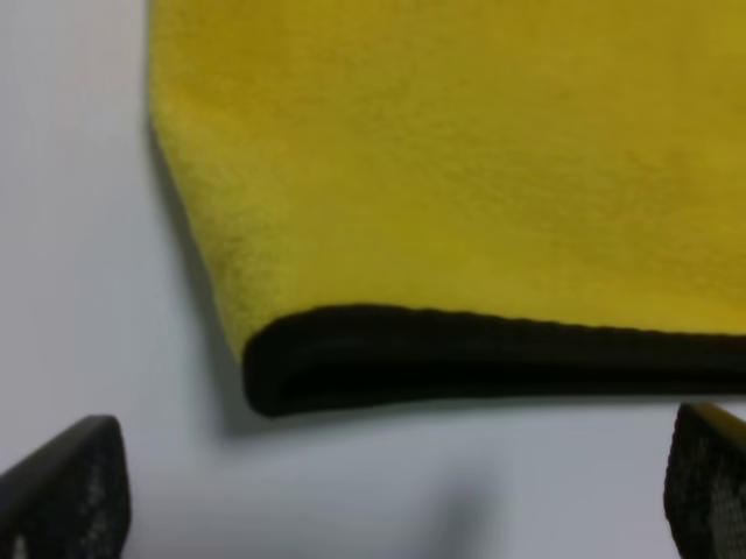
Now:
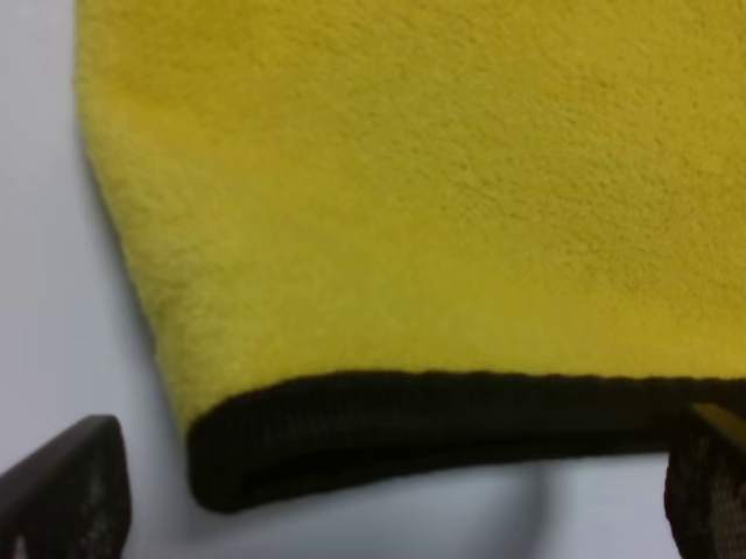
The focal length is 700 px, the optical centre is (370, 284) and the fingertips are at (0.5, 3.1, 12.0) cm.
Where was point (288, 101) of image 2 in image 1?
[312, 106]
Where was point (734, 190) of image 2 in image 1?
[675, 182]
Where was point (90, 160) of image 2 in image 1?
[160, 148]
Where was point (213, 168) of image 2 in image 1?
[256, 156]
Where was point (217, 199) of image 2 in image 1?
[263, 177]
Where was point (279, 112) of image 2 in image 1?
[305, 114]
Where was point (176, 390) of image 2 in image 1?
[235, 317]
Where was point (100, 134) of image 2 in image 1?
[171, 127]
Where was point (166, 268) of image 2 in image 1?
[225, 228]
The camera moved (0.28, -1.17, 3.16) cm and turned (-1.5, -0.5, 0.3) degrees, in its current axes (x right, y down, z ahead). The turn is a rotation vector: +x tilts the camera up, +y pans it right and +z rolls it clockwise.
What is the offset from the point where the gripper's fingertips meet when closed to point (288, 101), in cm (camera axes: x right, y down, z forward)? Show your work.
In image 1: (312, 106)
Lens distortion: small
Corrected for the turn = (312, 106) rotated by (1.5, 0.5, -0.3) degrees = (317, 87)
Disparity in x = 317 − 288 = 29 px
Pixels from centre = 317 − 370 = -53 px
Depth = (focal length × move right − pixels from centre × move ahead) / disparity = (700 × 0.28 − (-53) × 3.16) / 29 = (196 − (-167.48)) / 29 = 363.48 / 29 = 12.5 cm
Right of the camera = (x − centre x) × depth / focal length = (288 − 370) × 12.5 / 700 = -1.5 cm
Down from the camera = (y − centre y) × depth / focal length = (101 − 284) × 12.5 / 700 = -3.3 cm
From the fingertips = (right, down, depth) − fingertips = (-1.5, -3.3, 12.5) − (0.5, 3.1, 12.0) = (-2.0, -6.4, 0.5) cm
Would the fingertips close on that exact spot? no
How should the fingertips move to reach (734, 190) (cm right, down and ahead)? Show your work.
In image 1: (675, 182)
Lens distortion: small
Corrected for the turn = (675, 182) rotated by (1.5, 0.5, -0.3) degrees = (683, 161)
Disparity in x = 683 − 734 = -51 px
Pixels from centre = 683 − 370 = 313 px
Depth = (focal length × move right − pixels from centre × move ahead) / disparity = (700 × 0.28 − 313 × 3.16) / (-51) = (196 − 989.08) / (-51) = -793.08 / (-51) = 15.6 cm
Right of the camera = (x − centre x) × depth / focal length = (734 − 370) × 15.6 / 700 = 8.1 cm
Down from the camera = (y − centre y) × depth / focal length = (190 − 284) × 15.6 / 700 = -2.1 cm
From the fingertips = (right, down, depth) − fingertips = (8.1, -2.1, 15.6) − (0.5, 3.1, 12.0) = (7.6, -5.2, 3.6) cm
Would the fingertips close on that exact spot? no
